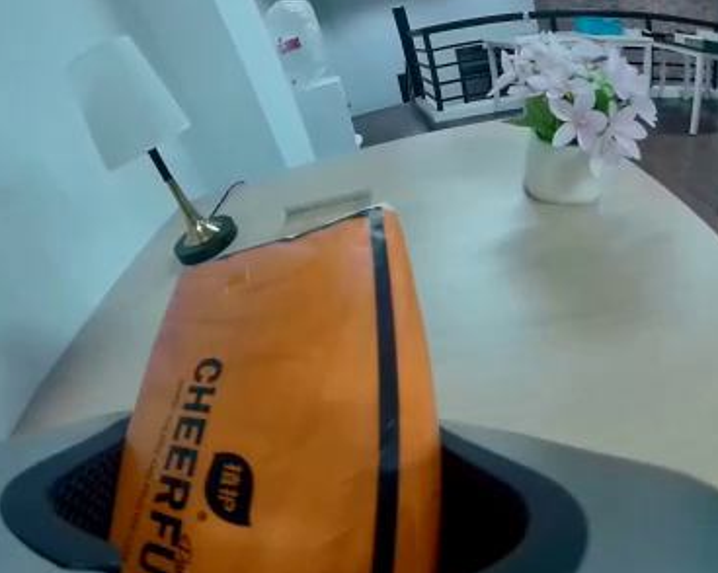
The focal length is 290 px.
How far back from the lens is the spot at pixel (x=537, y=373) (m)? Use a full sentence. The spot at pixel (x=537, y=373) appears at a camera distance of 0.229 metres.
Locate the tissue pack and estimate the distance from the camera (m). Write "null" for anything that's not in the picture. (x=270, y=501), 0.065 metres
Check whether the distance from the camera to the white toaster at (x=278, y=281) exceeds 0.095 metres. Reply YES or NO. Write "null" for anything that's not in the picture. null
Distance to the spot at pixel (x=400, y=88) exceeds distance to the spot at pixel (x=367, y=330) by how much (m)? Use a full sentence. The distance from the camera to the spot at pixel (x=400, y=88) exceeds that to the spot at pixel (x=367, y=330) by 4.453 metres.
